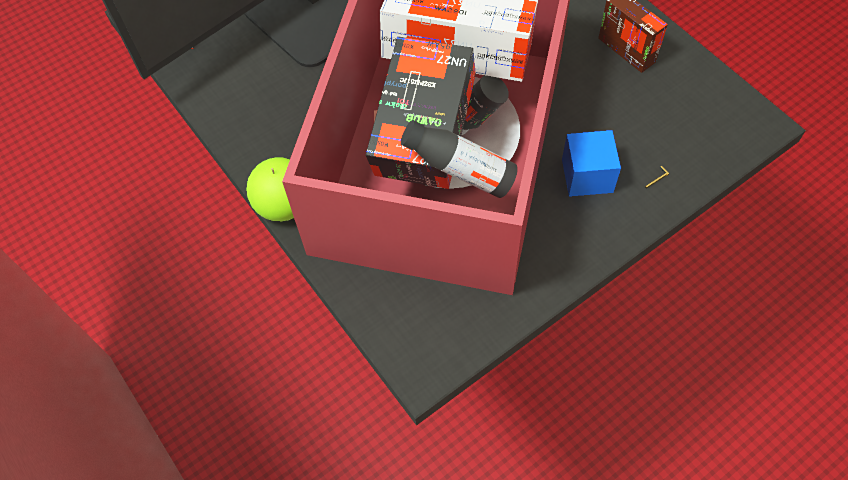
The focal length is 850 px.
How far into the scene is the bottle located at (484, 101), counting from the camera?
104.8 cm.
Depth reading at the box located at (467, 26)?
100.4 cm.
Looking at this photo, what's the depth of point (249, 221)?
214.1 cm.
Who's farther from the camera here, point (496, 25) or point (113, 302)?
Point (113, 302).
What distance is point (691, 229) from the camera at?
208.6 cm.
